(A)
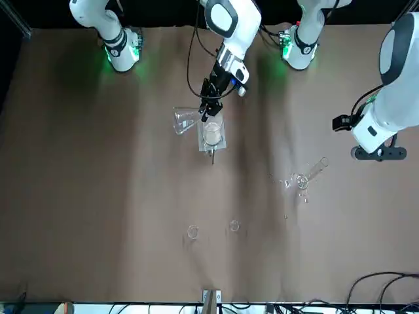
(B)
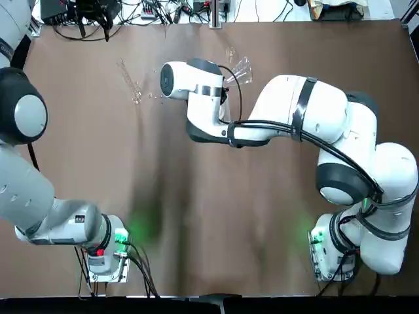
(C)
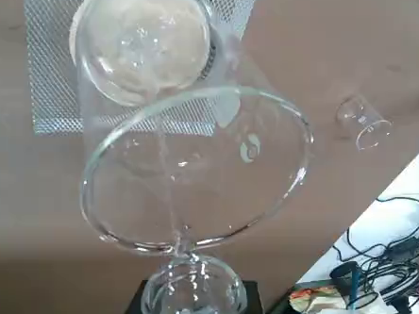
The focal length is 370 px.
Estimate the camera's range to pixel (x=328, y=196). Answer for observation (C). 66.2 centimetres
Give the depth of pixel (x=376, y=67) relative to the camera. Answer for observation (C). 46.9 centimetres
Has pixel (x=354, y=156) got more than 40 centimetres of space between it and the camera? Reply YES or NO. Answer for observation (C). YES
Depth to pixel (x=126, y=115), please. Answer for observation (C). 25.2 centimetres
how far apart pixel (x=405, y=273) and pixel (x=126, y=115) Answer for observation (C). 114.3 centimetres
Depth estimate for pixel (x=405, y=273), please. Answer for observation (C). 109.7 centimetres
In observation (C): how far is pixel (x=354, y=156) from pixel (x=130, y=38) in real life 48.4 centimetres
